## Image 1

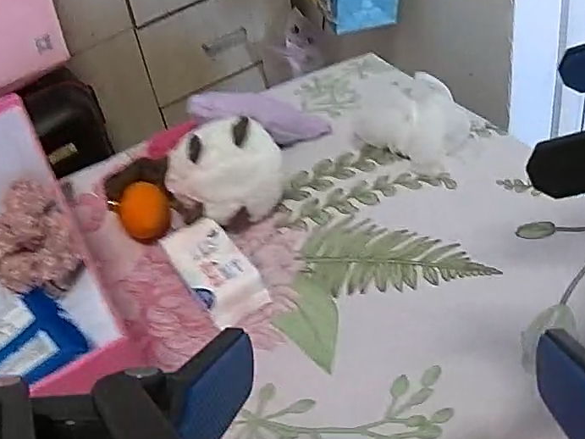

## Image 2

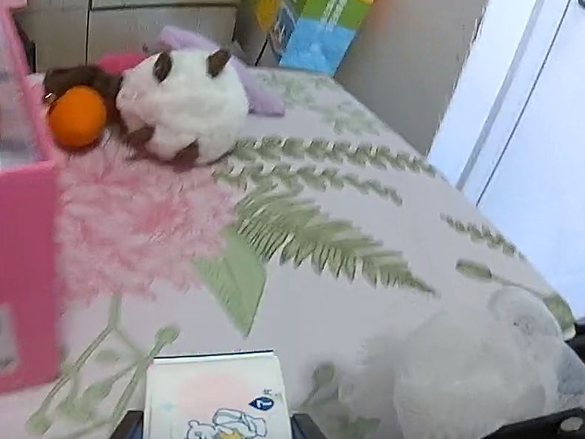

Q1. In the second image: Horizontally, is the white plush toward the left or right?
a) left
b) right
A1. a)

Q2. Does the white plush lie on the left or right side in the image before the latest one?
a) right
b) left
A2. a)

